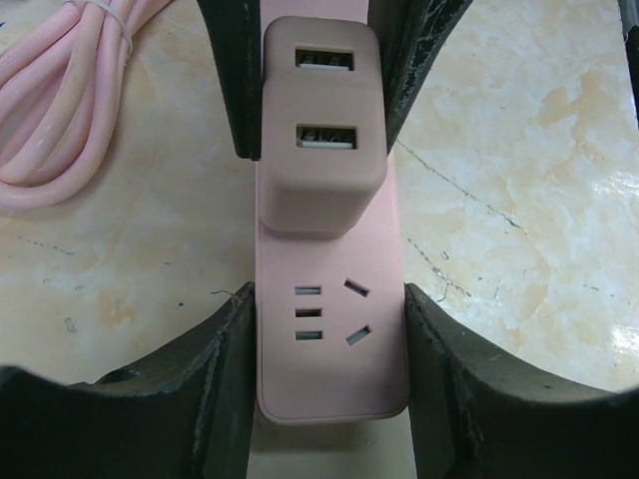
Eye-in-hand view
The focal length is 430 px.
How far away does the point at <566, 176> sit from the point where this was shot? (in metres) 0.190
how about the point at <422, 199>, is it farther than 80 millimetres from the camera Yes.
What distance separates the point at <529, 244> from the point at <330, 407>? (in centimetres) 11.0
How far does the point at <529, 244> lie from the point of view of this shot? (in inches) 6.9
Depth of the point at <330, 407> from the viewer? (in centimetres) 11.7
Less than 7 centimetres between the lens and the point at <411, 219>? No.
